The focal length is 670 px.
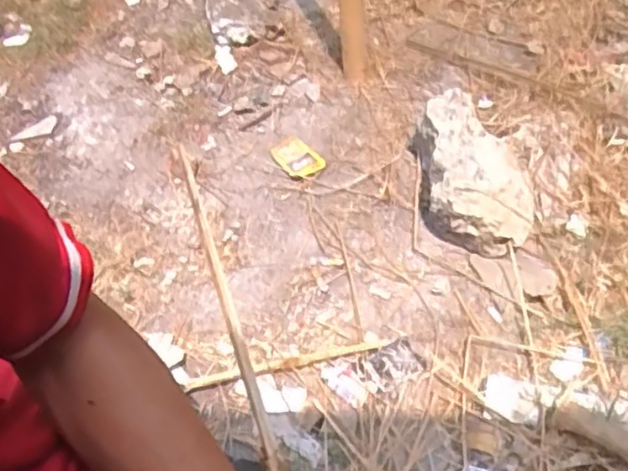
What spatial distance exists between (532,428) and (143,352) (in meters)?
0.576

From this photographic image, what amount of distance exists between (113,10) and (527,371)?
1206 millimetres

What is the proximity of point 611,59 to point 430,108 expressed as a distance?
44.7 centimetres

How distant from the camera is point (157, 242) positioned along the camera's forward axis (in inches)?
43.44

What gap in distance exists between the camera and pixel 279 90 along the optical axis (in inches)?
52.67

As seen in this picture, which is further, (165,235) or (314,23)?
(314,23)

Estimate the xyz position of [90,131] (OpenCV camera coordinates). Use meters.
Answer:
(-0.425, -0.198, 1.265)

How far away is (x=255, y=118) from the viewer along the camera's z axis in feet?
4.272

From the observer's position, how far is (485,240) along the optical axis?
1.037 meters

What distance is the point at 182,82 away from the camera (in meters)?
1.352

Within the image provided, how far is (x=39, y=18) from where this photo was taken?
1.533 m

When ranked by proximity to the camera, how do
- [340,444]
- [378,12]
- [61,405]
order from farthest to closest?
[378,12] > [340,444] > [61,405]

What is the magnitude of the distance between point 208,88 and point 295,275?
500 mm

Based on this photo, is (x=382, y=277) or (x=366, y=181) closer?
(x=382, y=277)

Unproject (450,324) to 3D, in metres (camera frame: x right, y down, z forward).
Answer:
(0.198, 0.129, 0.970)

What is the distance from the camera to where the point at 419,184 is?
114.7 cm

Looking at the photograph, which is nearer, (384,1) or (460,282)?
(460,282)

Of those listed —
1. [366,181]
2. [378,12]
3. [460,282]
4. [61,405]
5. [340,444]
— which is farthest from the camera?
[378,12]

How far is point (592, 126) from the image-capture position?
45.75 inches

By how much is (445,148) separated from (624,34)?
55.4 centimetres

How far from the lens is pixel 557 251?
1.053 m

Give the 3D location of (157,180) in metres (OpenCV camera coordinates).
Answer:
(-0.281, -0.099, 1.197)

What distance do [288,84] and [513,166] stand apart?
49.8 cm
